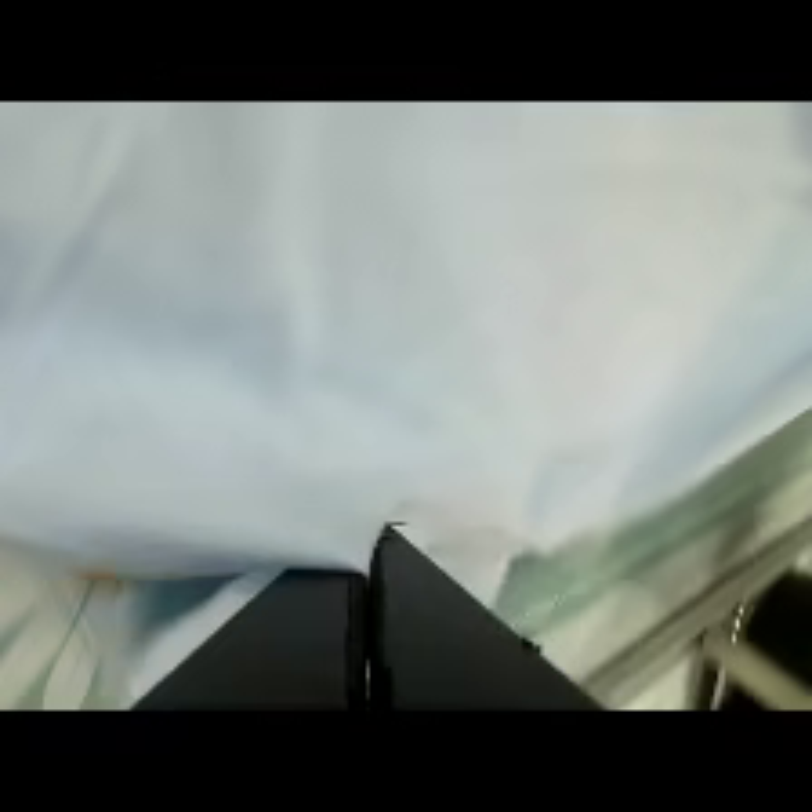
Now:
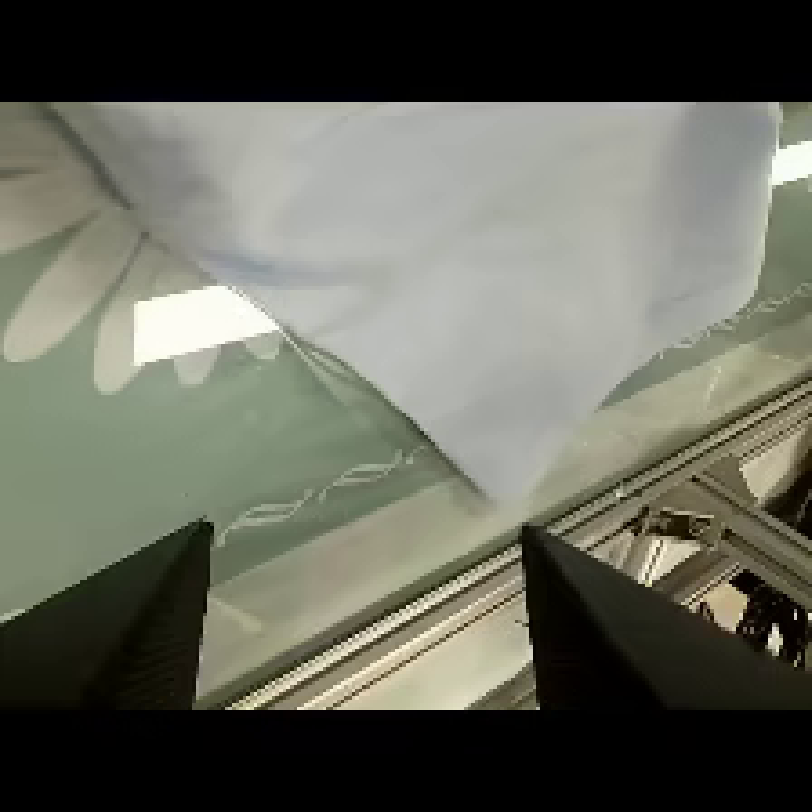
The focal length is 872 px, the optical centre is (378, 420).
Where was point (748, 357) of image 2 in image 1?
[615, 601]
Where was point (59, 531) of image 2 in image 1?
out of view
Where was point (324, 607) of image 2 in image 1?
out of view
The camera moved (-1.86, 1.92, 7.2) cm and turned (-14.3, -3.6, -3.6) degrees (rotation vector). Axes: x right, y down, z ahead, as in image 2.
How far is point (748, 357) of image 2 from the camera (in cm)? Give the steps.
In image 1: (615, 601)
Lens distortion: small
Without the rotation = (615, 601) rotated by (14.3, 3.6, 3.6) degrees = (664, 398)
Shift in x = 664 - 748 = -84 px
Pixels from centre = 664 - 378 = 286 px
Depth = (focal length * move right - pixels from centre * move ahead) / shift = (872 * (-1.86) - 286 * 7.2) / (-84) = (-1621.92 - 2059.2) / (-84) = -3681.12 / (-84) = 43.8 cm
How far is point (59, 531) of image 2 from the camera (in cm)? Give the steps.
In image 1: out of view, so can't triangulate
Estimated depth ~ 20.4 cm
